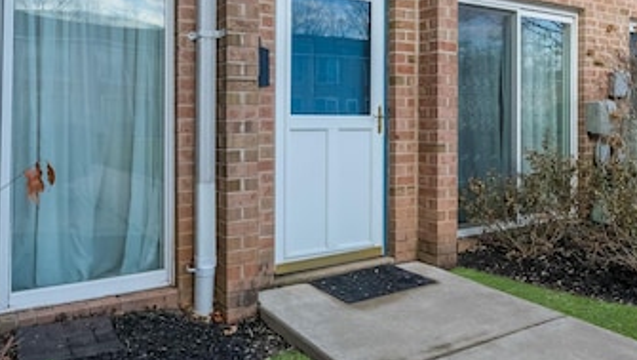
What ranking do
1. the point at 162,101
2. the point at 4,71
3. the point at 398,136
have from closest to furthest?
the point at 4,71 → the point at 162,101 → the point at 398,136

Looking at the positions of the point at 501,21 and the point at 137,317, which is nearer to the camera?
the point at 137,317

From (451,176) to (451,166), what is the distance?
0.25 ft

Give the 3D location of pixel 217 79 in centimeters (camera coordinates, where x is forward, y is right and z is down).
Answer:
(372, -67, -67)

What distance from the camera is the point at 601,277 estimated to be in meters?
4.65

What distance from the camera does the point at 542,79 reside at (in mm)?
5823

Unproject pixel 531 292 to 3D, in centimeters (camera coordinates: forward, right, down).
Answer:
(429, 153, 79)

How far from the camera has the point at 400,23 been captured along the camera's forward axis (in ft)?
15.1

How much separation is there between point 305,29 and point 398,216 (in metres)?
1.68

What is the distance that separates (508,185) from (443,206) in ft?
3.07

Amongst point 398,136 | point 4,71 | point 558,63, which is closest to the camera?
point 4,71

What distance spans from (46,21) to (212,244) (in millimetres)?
1709

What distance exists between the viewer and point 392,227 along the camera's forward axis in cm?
475

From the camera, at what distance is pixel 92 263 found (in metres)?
3.60

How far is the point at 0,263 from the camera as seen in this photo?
129 inches

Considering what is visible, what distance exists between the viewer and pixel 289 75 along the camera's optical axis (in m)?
4.11

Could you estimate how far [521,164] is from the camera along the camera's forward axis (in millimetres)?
5648

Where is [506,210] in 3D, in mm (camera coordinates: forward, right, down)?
(5215, 1666, 254)

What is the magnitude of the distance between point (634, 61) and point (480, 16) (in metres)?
1.55

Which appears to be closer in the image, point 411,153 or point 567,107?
point 411,153

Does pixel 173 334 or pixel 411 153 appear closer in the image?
pixel 173 334

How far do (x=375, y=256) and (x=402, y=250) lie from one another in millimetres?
230

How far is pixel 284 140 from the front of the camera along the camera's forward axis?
4.13 metres
